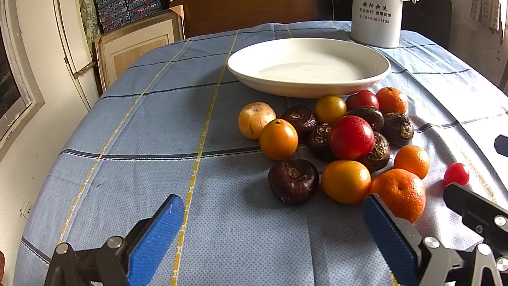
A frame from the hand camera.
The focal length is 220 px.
Q1. Working up from the photo's lower edge, would the small red tomato at (351, 137) be met later than the dark purple round fruit at (293, 180)?
A1. yes

Q2. To get the small red tomato at (351, 137) more centred, should the arm rotate the camera a bit left?
A2. no

